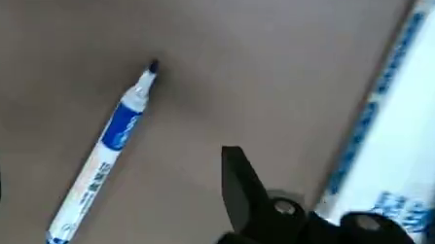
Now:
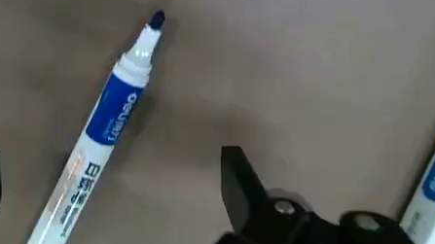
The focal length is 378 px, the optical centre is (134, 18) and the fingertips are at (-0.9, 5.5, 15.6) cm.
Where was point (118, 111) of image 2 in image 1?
[124, 128]
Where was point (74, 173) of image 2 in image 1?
[91, 169]
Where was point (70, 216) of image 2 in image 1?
[88, 199]
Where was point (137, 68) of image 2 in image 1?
[138, 99]
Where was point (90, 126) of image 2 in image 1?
[104, 137]
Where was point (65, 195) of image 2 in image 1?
[84, 185]
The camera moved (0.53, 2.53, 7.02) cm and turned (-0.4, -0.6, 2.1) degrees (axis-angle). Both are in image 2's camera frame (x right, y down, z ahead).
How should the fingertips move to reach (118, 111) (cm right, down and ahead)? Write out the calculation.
Same point in image 1: (124, 128)
Lens distortion: small
Corrected for the turn = (124, 128) rotated by (0.4, 0.6, -2.1) degrees = (132, 125)
Disparity in x = 132 - 118 = 14 px
Pixels from centre = 132 - 134 = -2 px
Depth = (focal length * move right - pixels from centre * move ahead) / disparity = (378 * 0.53 - (-2) * 7.02) / 14 = (200.34 - (-14.04)) / 14 = 214.38 / 14 = 15.3 cm
Right of the camera = (x - centre x) * depth / focal length = (118 - 134) * 15.3 / 378 = -0.6 cm
Down from the camera = (y - centre y) * depth / focal length = (111 - 18) * 15.3 / 378 = 3.8 cm
From the fingertips = (right, down, depth) - fingertips = (-0.6, 3.8, 15.3) - (-0.9, 5.5, 15.6) = (0.3, -1.7, -0.3) cm
Would closing now pinch that exact spot? maybe
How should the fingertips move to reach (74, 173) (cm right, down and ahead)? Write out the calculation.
Same point in image 1: (91, 169)
Lens distortion: small
Corrected for the turn = (91, 169) rotated by (0.4, 0.6, -2.1) degrees = (101, 167)
Disparity in x = 101 - 74 = 27 px
Pixels from centre = 101 - 134 = -33 px
Depth = (focal length * move right - pixels from centre * move ahead) / disparity = (378 * 0.53 - (-33) * 7.02) / 27 = (200.34 - (-231.66)) / 27 = 432 / 27 = 16.0 cm
Right of the camera = (x - centre x) * depth / focal length = (74 - 134) * 16.0 / 378 = -2.5 cm
Down from the camera = (y - centre y) * depth / focal length = (173 - 18) * 16.0 / 378 = 6.6 cm
From the fingertips = (right, down, depth) - fingertips = (-2.5, 6.6, 16.0) - (-0.9, 5.5, 15.6) = (-1.6, 1.1, 0.4) cm
Would closing now pinch that exact spot? maybe
